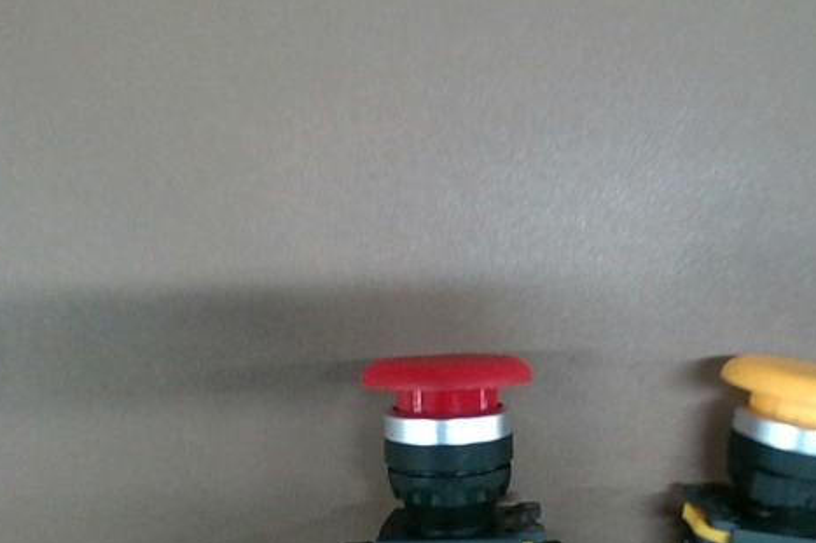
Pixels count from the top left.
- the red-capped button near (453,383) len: 3.1 cm.
